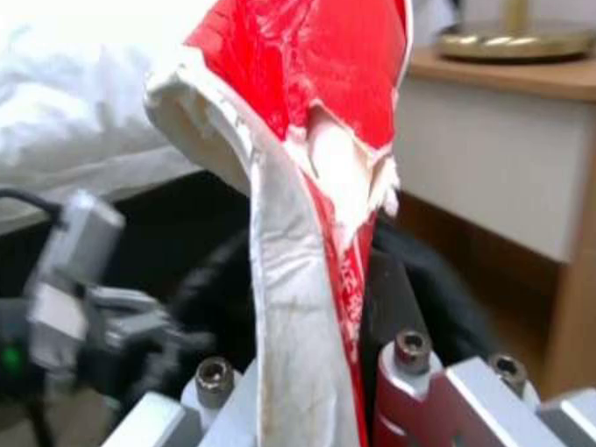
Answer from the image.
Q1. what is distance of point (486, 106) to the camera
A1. It's roughly 59.2 cm from the lens.

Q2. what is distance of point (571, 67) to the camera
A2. It's roughly 55.1 cm from the lens.

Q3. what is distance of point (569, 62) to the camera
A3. It's roughly 58.2 cm from the lens.

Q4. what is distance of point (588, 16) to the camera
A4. It's roughly 83.1 cm from the lens.

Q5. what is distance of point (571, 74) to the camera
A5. It's roughly 51.5 cm from the lens.

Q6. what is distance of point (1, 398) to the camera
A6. It's roughly 24.9 cm from the lens.

